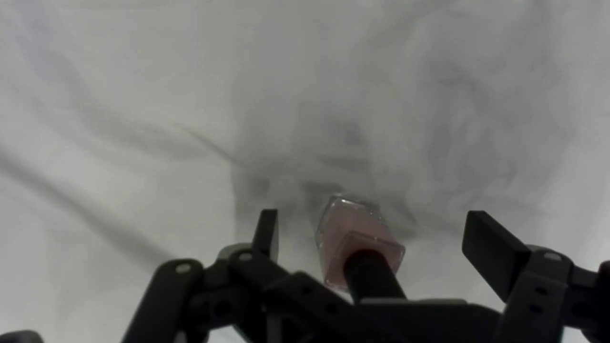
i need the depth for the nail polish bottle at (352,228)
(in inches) 5.7 inches.
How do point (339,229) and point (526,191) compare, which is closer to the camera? Point (339,229).
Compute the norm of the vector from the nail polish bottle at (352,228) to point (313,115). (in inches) 2.3 inches.
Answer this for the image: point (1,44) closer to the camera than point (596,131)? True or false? True.
